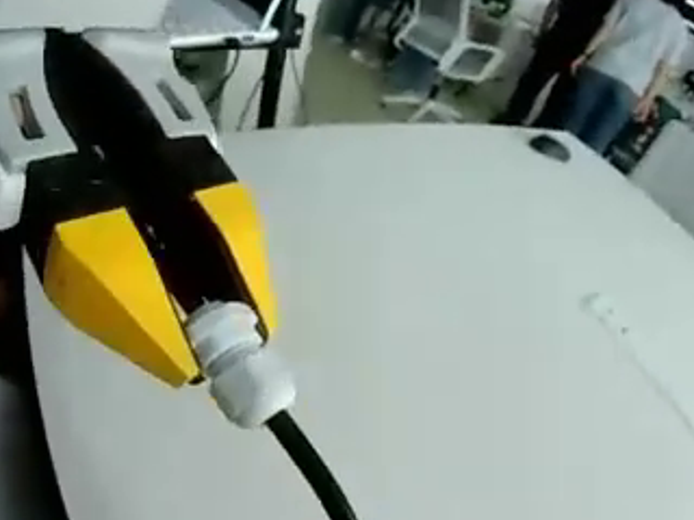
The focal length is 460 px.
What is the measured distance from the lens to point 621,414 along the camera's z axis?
1.285ft

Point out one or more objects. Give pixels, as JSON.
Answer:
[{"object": "white cable gland", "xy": [239, 369]}, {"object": "black cable", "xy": [317, 462]}]

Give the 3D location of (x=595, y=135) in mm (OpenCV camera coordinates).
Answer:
(1429, -757, 2323)

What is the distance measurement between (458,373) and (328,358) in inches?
4.59

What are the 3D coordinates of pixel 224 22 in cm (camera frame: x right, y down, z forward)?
(-16.4, -32.9, 55.4)

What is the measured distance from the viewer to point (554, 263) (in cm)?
57.1

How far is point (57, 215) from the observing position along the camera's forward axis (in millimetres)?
88

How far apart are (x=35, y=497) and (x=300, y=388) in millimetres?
221

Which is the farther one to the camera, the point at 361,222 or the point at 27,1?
the point at 361,222

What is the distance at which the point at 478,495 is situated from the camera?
298 mm

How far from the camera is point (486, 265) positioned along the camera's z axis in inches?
20.64

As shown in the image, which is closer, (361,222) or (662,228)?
(361,222)

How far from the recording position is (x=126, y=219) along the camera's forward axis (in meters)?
0.100

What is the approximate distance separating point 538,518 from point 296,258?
323 millimetres

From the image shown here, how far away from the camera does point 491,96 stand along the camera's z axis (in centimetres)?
333.6

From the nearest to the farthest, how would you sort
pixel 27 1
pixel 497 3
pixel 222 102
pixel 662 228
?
pixel 27 1
pixel 662 228
pixel 222 102
pixel 497 3

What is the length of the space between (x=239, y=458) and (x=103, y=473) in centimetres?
9.6

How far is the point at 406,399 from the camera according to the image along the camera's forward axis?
35.3 cm
